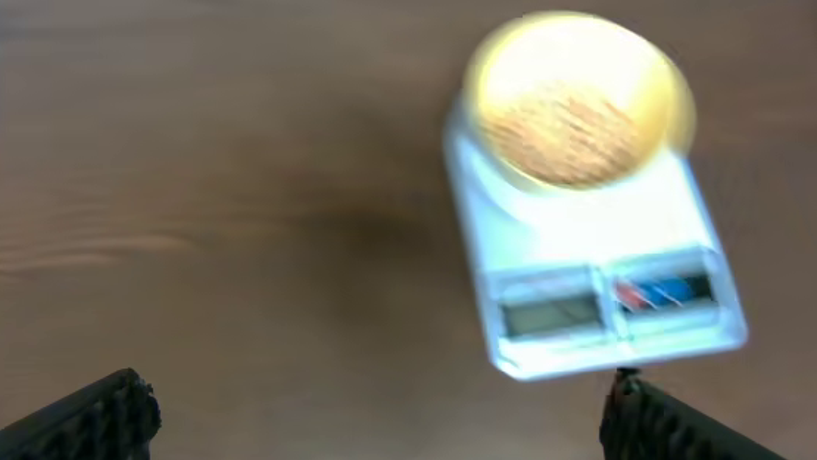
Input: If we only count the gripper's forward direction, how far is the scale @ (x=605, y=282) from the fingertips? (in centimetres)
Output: 18.7 cm
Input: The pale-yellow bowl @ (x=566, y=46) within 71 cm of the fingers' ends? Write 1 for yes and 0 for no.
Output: 1
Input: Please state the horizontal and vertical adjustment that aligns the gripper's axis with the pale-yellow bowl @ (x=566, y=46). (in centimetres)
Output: right by 11.6 cm, up by 4.7 cm
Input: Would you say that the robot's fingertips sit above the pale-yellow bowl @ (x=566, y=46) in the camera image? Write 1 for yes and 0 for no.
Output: 0
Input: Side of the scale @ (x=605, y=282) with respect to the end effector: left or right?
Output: right
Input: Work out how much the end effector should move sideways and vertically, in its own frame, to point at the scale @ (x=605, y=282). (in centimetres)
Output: right by 14.0 cm, down by 8.6 cm
